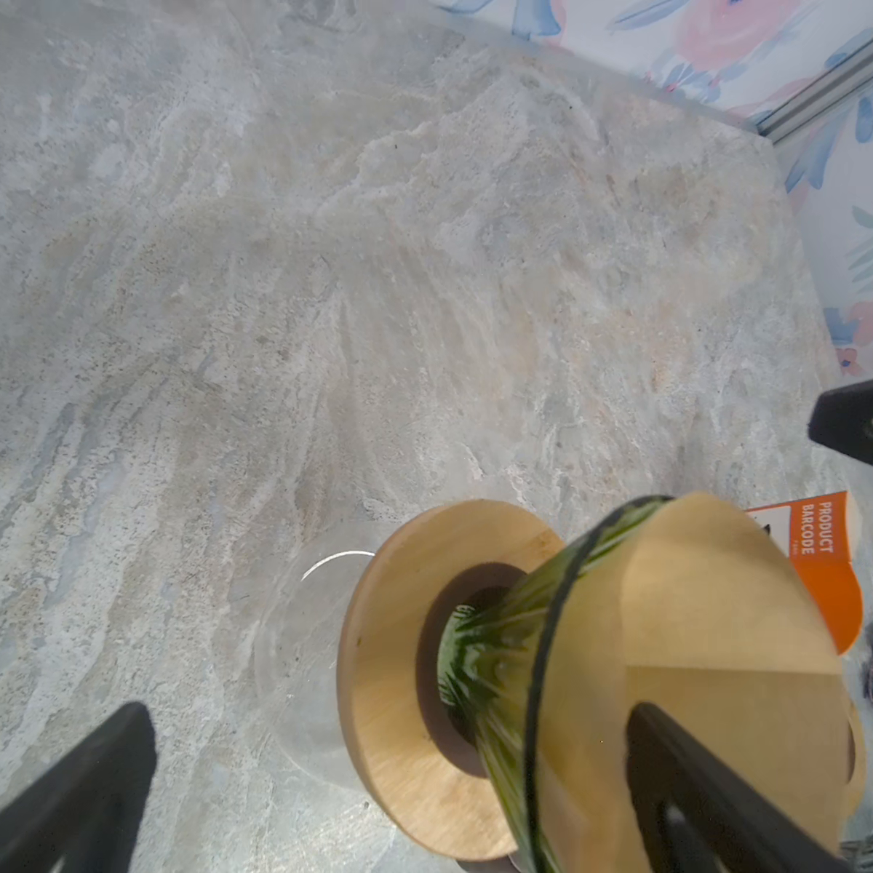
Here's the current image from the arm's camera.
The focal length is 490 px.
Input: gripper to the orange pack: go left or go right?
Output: Right
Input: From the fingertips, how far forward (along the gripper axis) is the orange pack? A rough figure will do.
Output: 8 inches
